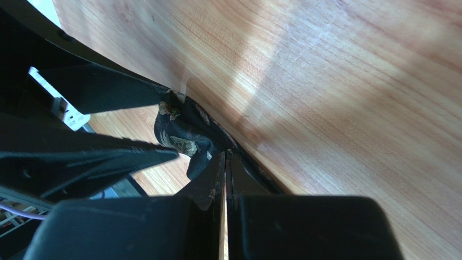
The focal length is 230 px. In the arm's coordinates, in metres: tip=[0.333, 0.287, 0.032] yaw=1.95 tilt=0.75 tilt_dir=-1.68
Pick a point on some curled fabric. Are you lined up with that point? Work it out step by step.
Curled fabric: at (188, 132)
Spot straight below the gripper: (244, 142)
Offset right in the image ≈ -0.033 m
Offset up in the image ≈ 0.007 m
Image right, in the arm's axes = (cos(yaw), sin(yaw)) = (cos(1.95), sin(1.95)) = (-0.370, 0.929)
Image up, in the arm's axes = (-sin(yaw), cos(yaw)) = (-0.929, -0.370)
Move = offset right * image right + offset up * image up = -0.033 * (-0.370, 0.929) + 0.007 * (-0.929, -0.370) = (0.006, -0.033) m
Goal = tip + move = (0.333, 0.287) + (0.006, -0.033) = (0.339, 0.254) m
Length of the move = sqrt(0.006^2 + (-0.033)^2) = 0.034 m
Lined up (within 0.02 m)? 0.034 >= 0.02, so no
